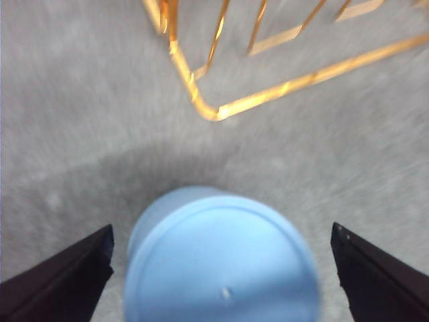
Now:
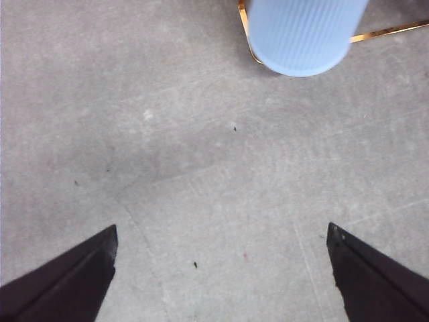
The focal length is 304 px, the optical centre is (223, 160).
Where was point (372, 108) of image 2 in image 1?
[362, 166]
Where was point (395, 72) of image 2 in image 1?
[384, 118]
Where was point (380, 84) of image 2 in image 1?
[368, 134]
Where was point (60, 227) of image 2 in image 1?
out of view
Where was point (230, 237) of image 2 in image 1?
out of view
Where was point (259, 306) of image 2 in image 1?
out of view
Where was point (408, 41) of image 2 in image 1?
[395, 78]
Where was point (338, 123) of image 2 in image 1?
[323, 189]
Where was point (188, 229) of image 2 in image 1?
out of view
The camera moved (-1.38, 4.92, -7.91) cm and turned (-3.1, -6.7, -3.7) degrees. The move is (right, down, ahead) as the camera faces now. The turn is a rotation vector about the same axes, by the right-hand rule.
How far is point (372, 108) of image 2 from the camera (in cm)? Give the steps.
In image 1: (362, 166)
Lens distortion: small
Corrected for the turn = (362, 166) rotated by (3.1, 6.7, 3.7) degrees = (407, 160)
Disparity in y = 160 - 108 = 52 px
Pixels from centre = 160 - 160 = 0 px
Depth = (focal length · move down - pixels from centre · move ahead) / disparity = (304 · 4.92 - 0 · (-7.91)) / 52 = (1495.68 - 0) / 52 = 1495.68 / 52 = 28.8 cm
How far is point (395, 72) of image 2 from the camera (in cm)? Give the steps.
In image 1: (384, 118)
Lens distortion: small
Corrected for the turn = (384, 118) rotated by (3.1, 6.7, 3.7) degrees = (438, 110)
Disparity in x = 438 - 395 = 43 px
Pixels from centre = 438 - 223 = 215 px
Depth = (focal length · move right - pixels from centre · move ahead) / disparity = (304 · (-1.38) - 215 · (-7.91)) / 43 = (-419.52 - (-1700.65)) / 43 = 1281.13 / 43 = 29.8 cm
